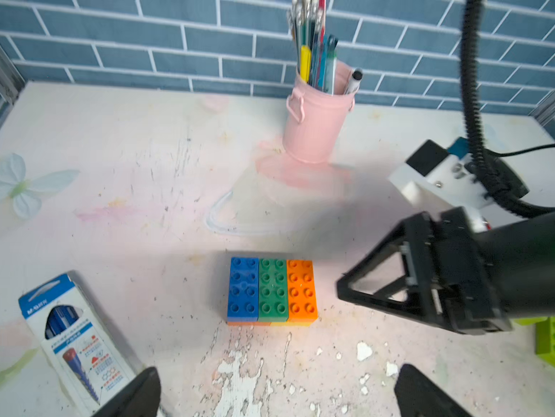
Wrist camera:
The green brick near (273, 299): nearer than 30 centimeters to the end effector's fingertips? (yes/no)
=> yes
